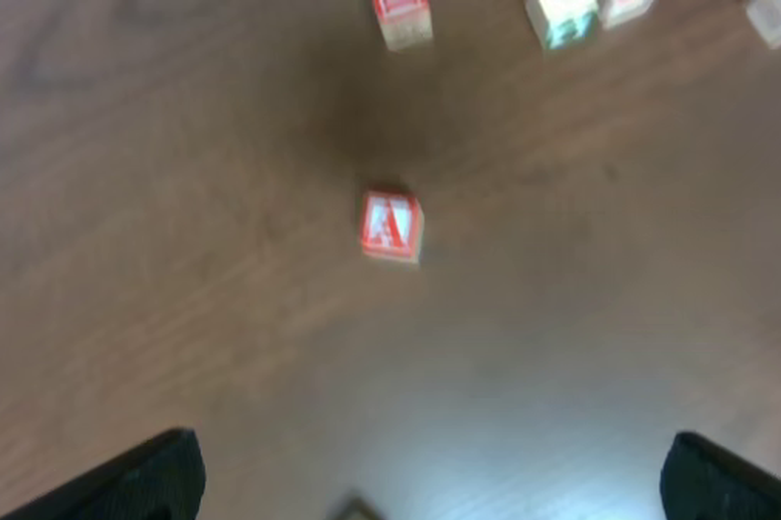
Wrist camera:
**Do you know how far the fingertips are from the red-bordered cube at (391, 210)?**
Roughly 19.9 centimetres.

